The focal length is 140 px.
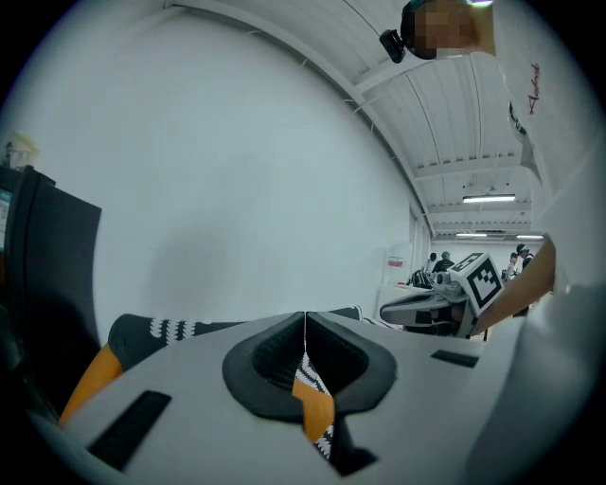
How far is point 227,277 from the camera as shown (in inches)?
23.01

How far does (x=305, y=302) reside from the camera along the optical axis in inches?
33.44

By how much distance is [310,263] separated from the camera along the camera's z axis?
2.864 ft

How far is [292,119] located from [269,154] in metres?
0.366

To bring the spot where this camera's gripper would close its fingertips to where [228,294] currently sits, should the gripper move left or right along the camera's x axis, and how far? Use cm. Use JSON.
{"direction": "left", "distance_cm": 35.5}

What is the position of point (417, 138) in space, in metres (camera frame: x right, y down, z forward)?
(1.649, -1.510, 1.515)

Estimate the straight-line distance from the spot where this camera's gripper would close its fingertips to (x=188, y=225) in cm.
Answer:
62.2

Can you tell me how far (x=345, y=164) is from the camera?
1116 mm

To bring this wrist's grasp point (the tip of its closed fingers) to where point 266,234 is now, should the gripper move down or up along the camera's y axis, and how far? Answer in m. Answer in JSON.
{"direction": "up", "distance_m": 0.086}

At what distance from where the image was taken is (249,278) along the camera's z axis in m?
0.647

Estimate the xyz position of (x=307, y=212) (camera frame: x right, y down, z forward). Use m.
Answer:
(0.012, -0.173, 0.864)

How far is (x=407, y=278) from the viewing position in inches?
52.41

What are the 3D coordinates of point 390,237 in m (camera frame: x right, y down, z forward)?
(1.115, -0.047, 1.710)

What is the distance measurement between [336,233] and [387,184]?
1.327 meters

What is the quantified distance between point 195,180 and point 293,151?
1.897ft

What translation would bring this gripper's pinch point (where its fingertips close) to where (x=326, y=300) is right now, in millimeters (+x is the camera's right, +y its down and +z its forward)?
(140, 371, 852)

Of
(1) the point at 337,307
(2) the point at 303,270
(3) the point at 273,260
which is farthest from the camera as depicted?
(1) the point at 337,307

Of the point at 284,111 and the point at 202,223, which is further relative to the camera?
the point at 284,111

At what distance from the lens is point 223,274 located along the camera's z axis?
0.574 m

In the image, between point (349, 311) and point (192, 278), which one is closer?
point (192, 278)

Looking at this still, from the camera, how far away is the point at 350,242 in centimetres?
113.5

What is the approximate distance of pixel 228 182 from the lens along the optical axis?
0.584 metres

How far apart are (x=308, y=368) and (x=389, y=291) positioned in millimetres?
1125

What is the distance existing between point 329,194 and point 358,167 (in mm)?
578

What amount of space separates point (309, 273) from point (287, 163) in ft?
2.216

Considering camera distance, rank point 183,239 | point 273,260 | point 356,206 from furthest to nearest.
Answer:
point 356,206
point 273,260
point 183,239
